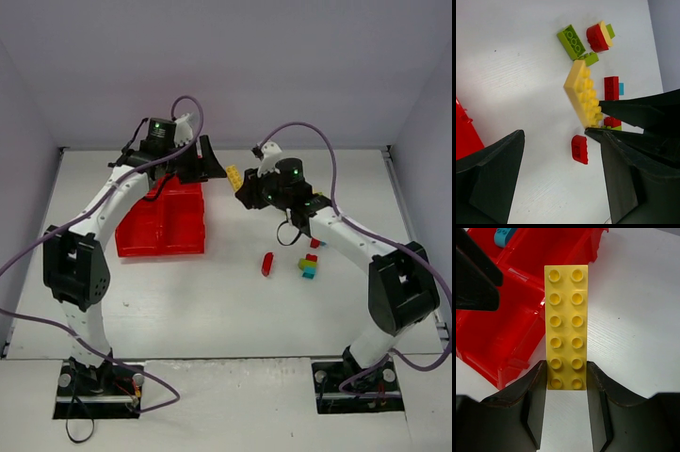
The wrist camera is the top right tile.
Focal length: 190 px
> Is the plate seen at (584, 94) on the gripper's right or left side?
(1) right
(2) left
(1) right
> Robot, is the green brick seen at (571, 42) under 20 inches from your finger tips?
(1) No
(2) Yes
(2) Yes
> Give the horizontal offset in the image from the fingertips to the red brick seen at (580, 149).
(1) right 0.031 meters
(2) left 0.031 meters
(1) right 0.031 meters
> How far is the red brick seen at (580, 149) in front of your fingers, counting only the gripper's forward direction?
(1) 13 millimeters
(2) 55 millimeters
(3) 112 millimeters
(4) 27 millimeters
(3) 112 millimeters
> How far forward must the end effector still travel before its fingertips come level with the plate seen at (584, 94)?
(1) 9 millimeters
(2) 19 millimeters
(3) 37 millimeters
(3) 37 millimeters
